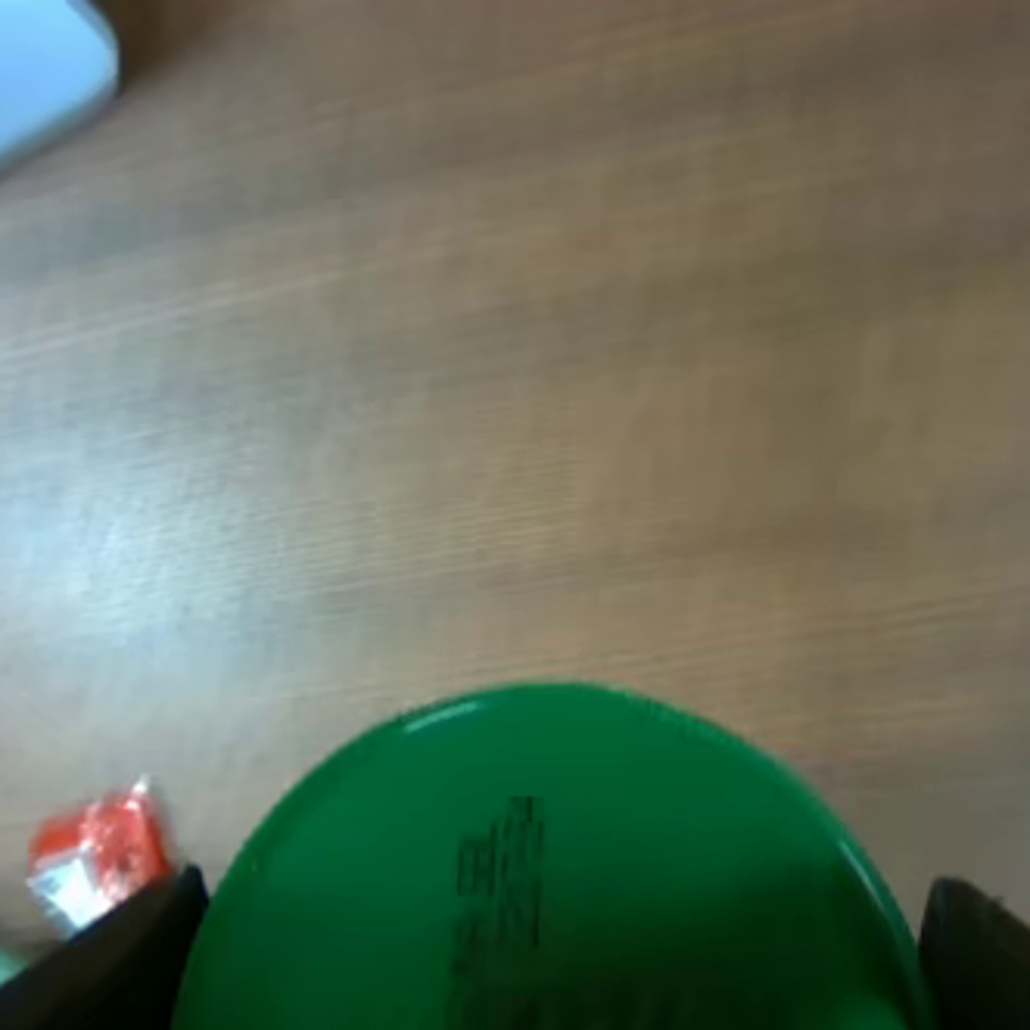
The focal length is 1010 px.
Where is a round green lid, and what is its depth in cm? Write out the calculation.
Pixel: (558, 922)
Edges: (213, 902), (891, 902)
Size in the image = 891 - 213 = 678 px
Actual size ≈ 5.5 cm
Distance from the camera = focal length * actual size / size in the image = 1010 * 5.5 / 678 = 8.2 cm
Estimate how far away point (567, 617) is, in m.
0.24
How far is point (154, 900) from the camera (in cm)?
8.4
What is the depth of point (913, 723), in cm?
23.3
